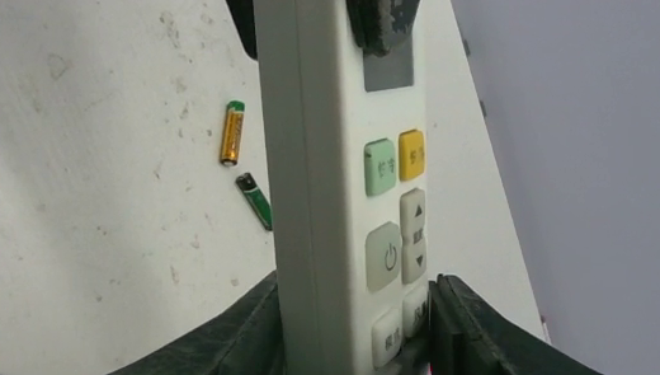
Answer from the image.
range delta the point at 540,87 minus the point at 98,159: 44.3 cm
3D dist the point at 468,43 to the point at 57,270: 64.6 cm
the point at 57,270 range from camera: 26.5 cm
